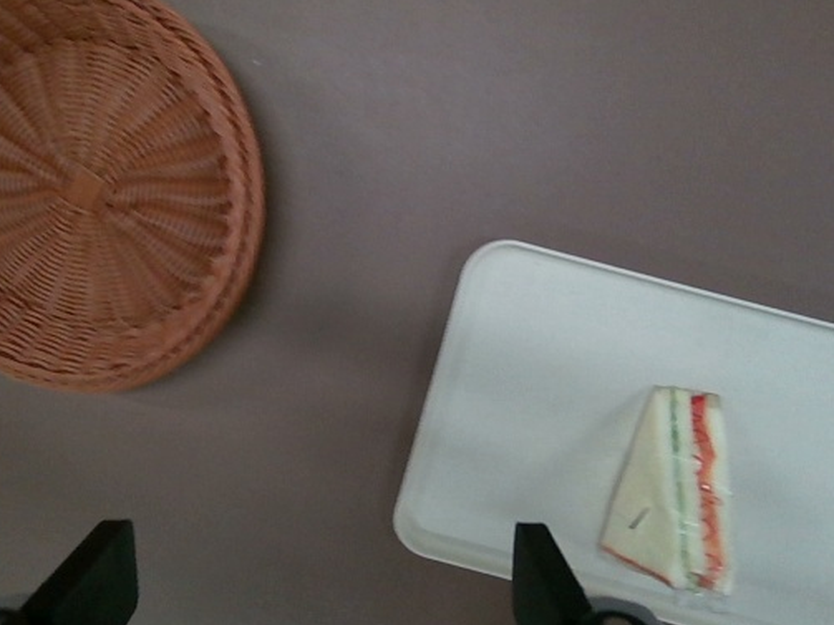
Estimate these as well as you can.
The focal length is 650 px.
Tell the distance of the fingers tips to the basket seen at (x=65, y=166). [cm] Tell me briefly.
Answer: 42.7 cm from the fingertips.
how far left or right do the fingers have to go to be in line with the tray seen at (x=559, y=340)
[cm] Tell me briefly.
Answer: Approximately 15.2 cm right.
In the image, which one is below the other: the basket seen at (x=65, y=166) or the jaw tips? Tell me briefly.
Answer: The jaw tips appear below the basket seen at (x=65, y=166) in the image.
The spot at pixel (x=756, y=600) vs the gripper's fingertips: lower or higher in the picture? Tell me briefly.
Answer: In the picture, the spot at pixel (x=756, y=600) appears lower than the gripper's fingertips.
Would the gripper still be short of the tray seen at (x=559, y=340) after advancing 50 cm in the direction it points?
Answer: No
